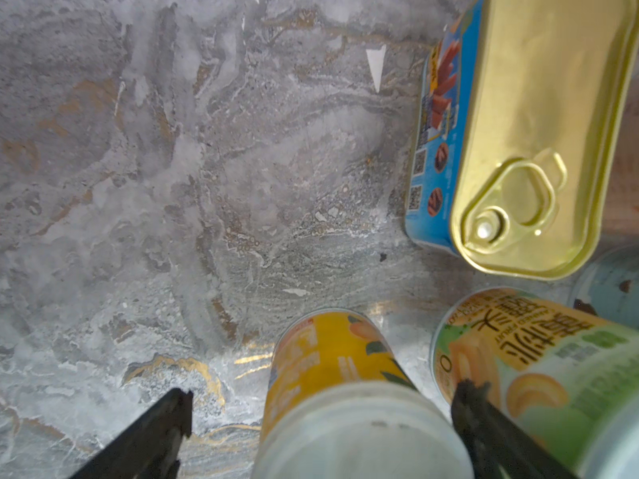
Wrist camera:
I'd like the distance from the camera to the green-labelled can @ (x=564, y=364). Report lengths in centimeters. Format: JSON

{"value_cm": 8.8}

I'd like the distance from the camera to pixel (x=405, y=217). Report lengths in centimeters. Format: JSON

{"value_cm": 13.4}

I'd like the distance from the camera to the orange-yellow can @ (x=340, y=364). Report lengths in centimeters. Format: JSON

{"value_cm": 8.8}

